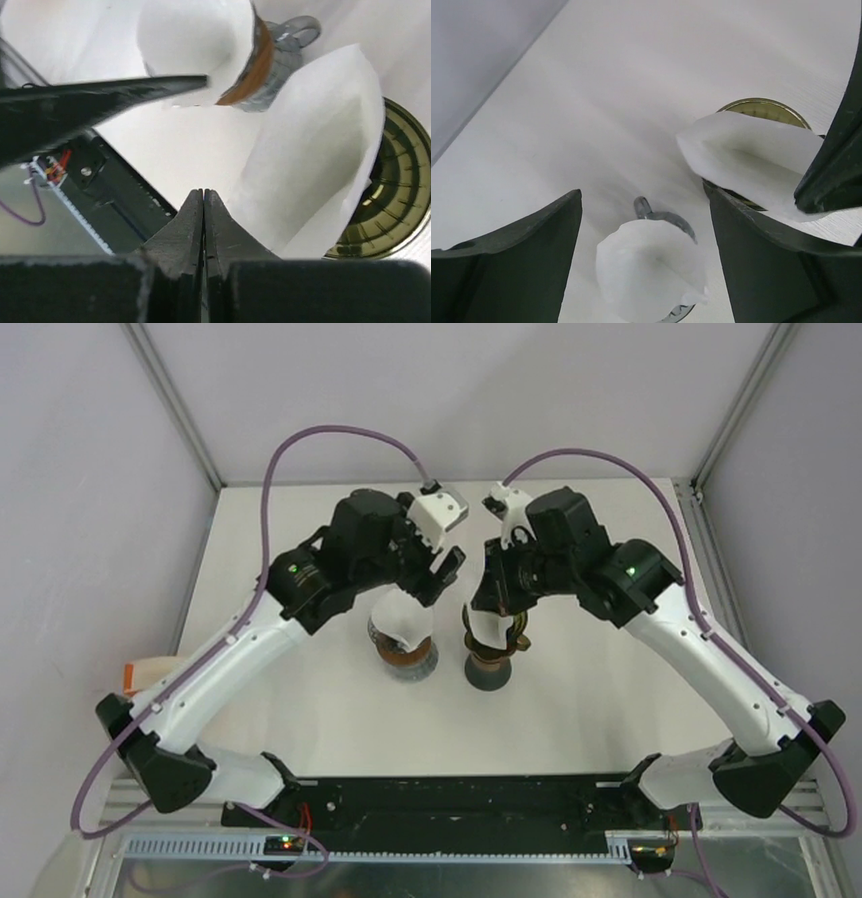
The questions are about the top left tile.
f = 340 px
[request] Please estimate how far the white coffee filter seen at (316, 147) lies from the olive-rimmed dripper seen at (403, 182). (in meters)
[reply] About 0.060 m
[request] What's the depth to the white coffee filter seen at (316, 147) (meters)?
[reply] About 0.210 m
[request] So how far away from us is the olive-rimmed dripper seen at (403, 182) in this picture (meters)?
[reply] About 0.214 m
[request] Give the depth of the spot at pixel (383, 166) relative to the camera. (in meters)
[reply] About 0.236 m
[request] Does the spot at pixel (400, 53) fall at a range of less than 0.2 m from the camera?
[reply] No
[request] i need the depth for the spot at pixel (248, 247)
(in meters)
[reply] About 0.085 m
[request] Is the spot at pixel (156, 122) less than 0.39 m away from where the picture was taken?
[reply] No
